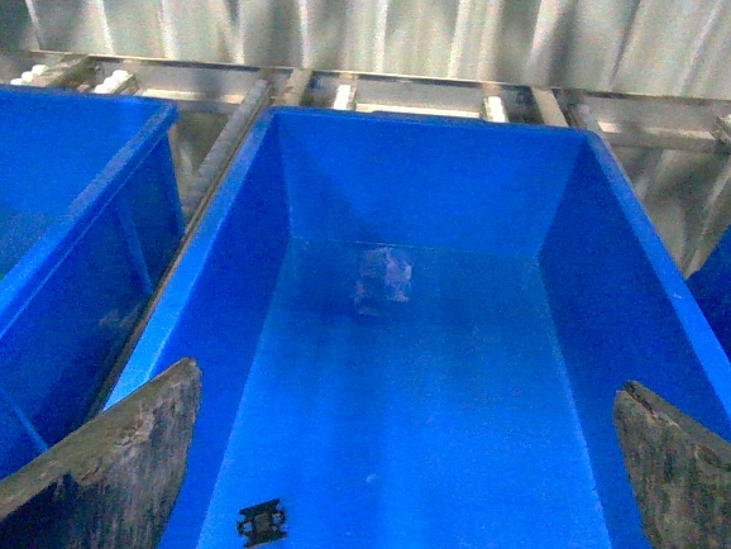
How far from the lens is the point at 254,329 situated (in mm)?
509

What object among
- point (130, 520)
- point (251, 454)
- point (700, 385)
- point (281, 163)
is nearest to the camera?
point (130, 520)

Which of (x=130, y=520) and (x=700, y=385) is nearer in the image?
(x=130, y=520)

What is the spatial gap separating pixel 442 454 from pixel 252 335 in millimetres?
211

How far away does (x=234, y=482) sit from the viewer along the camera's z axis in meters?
0.41

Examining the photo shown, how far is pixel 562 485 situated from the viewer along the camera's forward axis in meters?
0.42

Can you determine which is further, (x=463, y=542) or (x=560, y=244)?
(x=560, y=244)

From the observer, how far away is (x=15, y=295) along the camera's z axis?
30.9 cm

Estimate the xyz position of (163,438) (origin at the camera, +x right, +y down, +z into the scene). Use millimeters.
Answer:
(-34, 28, 85)

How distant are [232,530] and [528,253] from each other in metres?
0.47

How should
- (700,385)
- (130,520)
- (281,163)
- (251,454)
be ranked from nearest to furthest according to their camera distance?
(130,520)
(700,385)
(251,454)
(281,163)

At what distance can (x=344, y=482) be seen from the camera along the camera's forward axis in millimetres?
413

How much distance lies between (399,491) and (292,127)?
408mm

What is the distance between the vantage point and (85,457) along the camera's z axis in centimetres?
7.0

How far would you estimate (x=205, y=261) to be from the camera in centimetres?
37.5

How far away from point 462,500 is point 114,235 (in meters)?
0.37

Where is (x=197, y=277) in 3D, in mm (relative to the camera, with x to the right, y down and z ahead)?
(-119, 2, 358)

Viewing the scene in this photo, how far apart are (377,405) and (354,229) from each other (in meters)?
0.26

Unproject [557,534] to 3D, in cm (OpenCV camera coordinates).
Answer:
(14.7, 19.9, 38.5)

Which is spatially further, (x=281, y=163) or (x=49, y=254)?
(x=281, y=163)

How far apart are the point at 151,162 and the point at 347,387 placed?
0.971 ft

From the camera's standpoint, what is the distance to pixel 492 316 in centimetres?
56.9

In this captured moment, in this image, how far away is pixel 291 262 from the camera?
626mm
